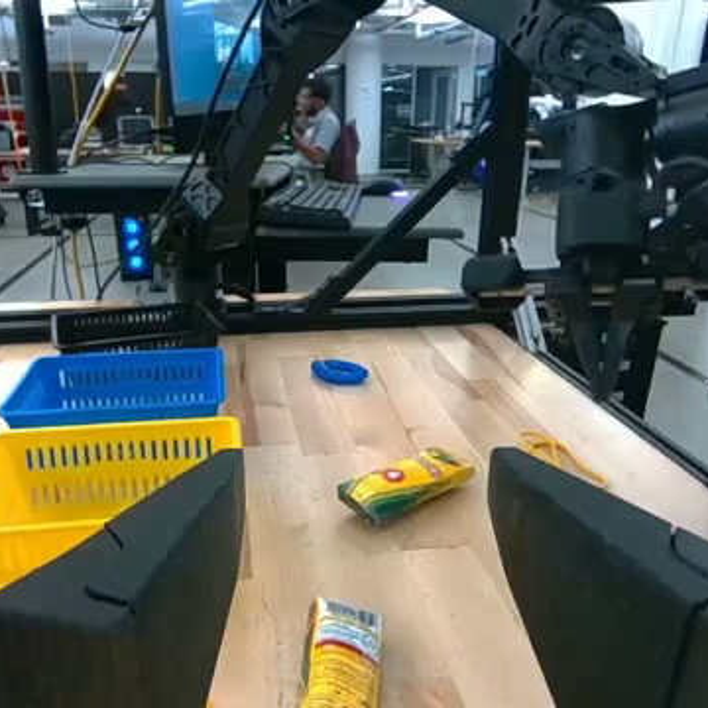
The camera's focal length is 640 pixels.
**Give the along-axis distance from the fingertip plane to the yellow packet @ [345, 628].
[1] 132 millimetres [2] 265 millimetres**
1

